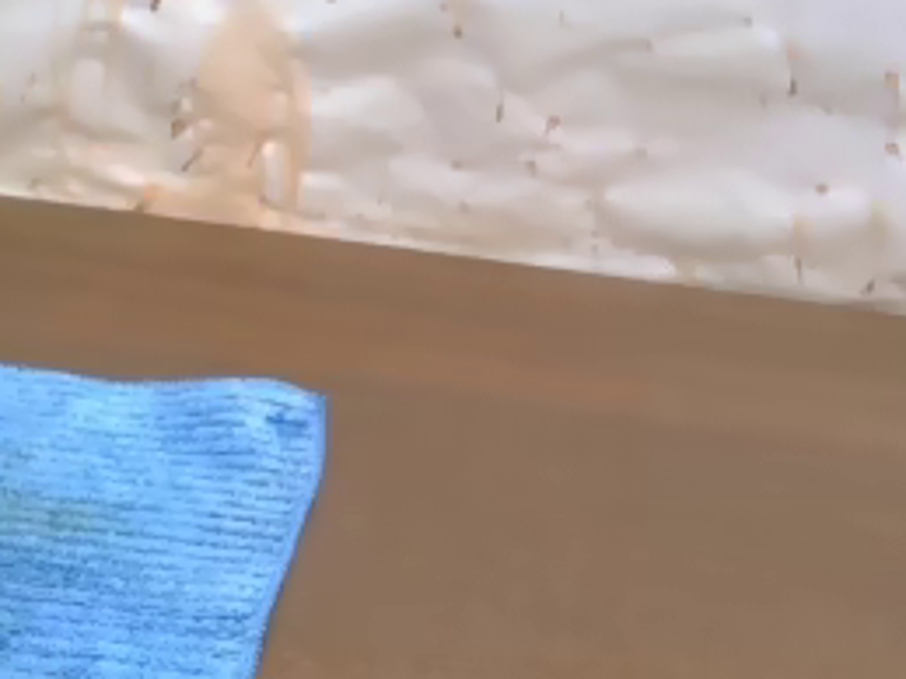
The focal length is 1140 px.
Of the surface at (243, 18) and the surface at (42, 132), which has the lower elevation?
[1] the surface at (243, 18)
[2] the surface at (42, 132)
2
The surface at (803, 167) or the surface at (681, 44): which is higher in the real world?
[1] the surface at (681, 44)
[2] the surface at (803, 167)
1
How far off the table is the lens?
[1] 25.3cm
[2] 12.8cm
1
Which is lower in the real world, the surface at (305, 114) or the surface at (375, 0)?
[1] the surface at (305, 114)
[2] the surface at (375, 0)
1
